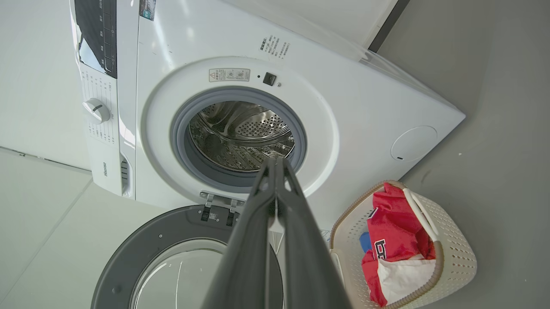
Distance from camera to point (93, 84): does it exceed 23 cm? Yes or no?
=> yes
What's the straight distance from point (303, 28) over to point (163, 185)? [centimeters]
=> 56.0 cm
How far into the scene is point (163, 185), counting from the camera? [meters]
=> 0.617 m
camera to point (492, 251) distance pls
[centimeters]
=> 38.5 cm
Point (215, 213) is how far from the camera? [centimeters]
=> 63.4 cm
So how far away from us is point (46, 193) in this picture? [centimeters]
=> 118.4 cm
